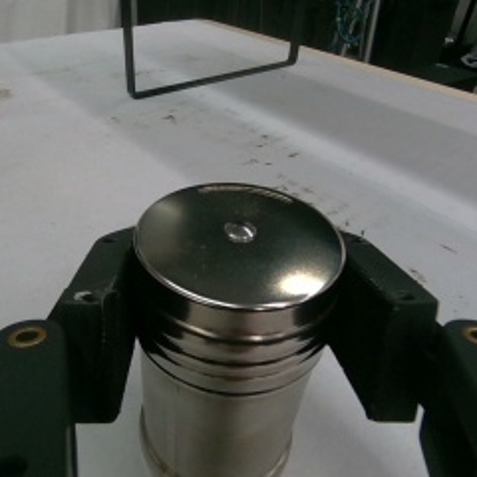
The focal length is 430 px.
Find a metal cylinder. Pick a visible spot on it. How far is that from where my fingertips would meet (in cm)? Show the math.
Where the fingertips would meet: at (222, 270), depth ≈ 11.2 cm
Metal cylinder: at (239, 251), depth ≈ 7.7 cm
Forward = object depth - fingertip depth = 7.7 - 11.2 = -3.5 cm
Right of the fingertips ≈ 0.0 cm
Down from the fingertips ≈ -0.6 cm
Distance = sqrt(forward^2 + right^2 + down^2) = sqrt((-3.5)^2 + 0.0^2 + (-0.6)^2) = 3.6 cm
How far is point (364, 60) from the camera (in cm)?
224.0
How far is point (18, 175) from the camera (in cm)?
25.7
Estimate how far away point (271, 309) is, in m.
0.07
